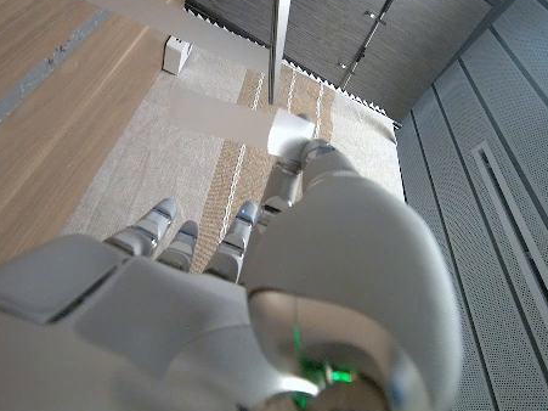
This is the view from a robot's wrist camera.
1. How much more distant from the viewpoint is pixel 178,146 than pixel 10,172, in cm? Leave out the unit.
36.6
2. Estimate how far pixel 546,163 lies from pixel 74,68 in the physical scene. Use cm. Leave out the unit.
173.4
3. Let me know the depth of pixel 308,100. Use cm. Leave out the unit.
96.8
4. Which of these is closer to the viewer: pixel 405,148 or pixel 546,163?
pixel 546,163
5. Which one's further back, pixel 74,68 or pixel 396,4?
pixel 396,4
